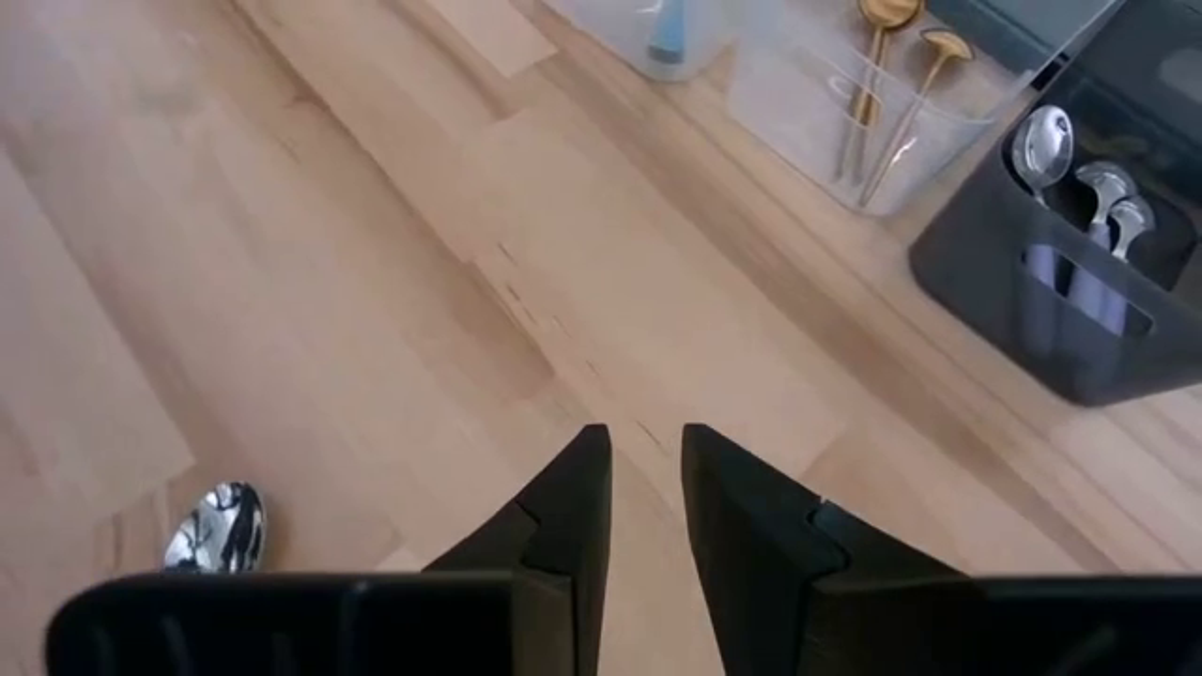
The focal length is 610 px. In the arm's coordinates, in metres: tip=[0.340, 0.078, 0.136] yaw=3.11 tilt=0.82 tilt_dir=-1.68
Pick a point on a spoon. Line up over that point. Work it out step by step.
Spoon: at (215, 545)
Going straight down, the gripper lands at: (590, 554)
Gap right in the image ≈ -0.137 m
Gap up in the image ≈ -0.001 m
Image right, in the arm's axes = (cos(yaw), sin(yaw)) = (cos(3.11), sin(3.11)) = (-1.000, 0.032)
Image up, in the arm's axes = (-sin(yaw), cos(yaw)) = (-0.032, -1.000)
Move = gap right × image right + gap up × image up = -0.137 × (-1.000, 0.032) + (-0.001) × (-0.032, -1.000) = (0.137, -0.003) m
Goal = tip + move = (0.340, 0.078) + (0.137, -0.003) = (0.477, 0.075) m
Length of the move = √(0.137² + (-0.003)²) = 0.137 m
Lined up before the move (within 0.02 m)? 0.137 ≥ 0.02, so no
